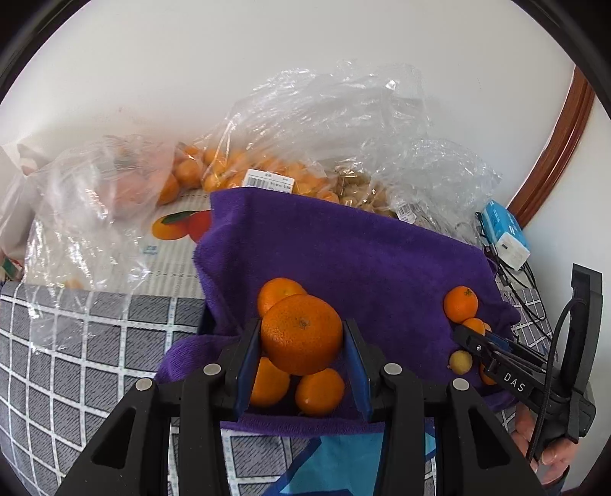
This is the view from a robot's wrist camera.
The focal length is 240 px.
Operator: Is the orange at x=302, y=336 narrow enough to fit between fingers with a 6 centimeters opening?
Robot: Yes.
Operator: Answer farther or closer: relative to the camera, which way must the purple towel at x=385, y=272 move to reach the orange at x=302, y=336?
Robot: closer
